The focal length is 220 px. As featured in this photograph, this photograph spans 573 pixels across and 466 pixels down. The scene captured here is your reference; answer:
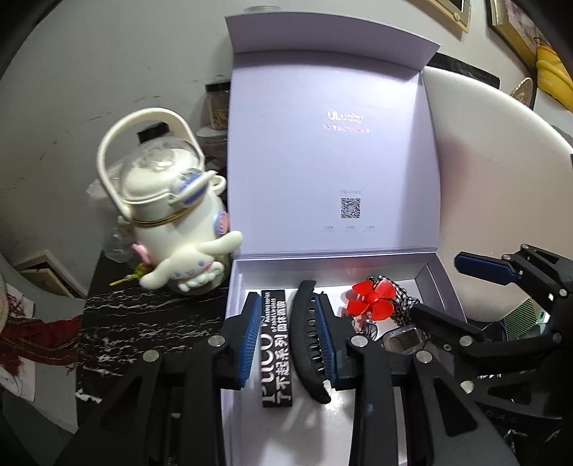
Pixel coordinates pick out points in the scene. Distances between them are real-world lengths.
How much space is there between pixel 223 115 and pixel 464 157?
0.33 metres

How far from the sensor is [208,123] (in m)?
0.33

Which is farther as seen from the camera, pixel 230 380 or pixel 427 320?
pixel 427 320

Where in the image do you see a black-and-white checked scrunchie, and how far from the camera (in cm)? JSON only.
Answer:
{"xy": [404, 304], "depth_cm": 19.4}

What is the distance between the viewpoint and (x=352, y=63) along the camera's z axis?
0.558ft

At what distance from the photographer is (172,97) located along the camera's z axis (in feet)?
0.92

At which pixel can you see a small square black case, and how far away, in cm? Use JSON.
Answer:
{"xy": [403, 340], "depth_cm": 15.8}

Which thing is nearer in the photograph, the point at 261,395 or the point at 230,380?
the point at 230,380

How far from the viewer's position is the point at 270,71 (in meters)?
0.17

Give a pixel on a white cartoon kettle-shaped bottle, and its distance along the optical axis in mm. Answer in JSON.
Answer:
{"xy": [172, 222], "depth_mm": 154}

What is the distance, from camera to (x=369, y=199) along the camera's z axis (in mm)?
194

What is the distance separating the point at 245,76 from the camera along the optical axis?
0.17 meters

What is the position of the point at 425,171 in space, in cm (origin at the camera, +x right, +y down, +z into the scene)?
(14.7, -7.4, 18.9)

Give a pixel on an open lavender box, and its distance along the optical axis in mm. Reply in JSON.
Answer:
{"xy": [237, 286], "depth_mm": 203}

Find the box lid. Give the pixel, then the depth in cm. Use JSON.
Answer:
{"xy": [329, 150], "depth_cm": 18.6}

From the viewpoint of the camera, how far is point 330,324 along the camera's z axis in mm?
93

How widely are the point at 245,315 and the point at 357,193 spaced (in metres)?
0.15

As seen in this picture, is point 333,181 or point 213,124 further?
point 213,124

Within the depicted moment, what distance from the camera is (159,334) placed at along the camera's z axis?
0.668 feet

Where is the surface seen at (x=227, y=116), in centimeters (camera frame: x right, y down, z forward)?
(-9.1, -19.6, 29.3)

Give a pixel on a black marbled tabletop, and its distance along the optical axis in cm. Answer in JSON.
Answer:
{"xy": [143, 323], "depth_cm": 21.0}

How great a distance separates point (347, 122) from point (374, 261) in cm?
14.1

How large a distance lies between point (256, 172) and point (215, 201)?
0.147ft
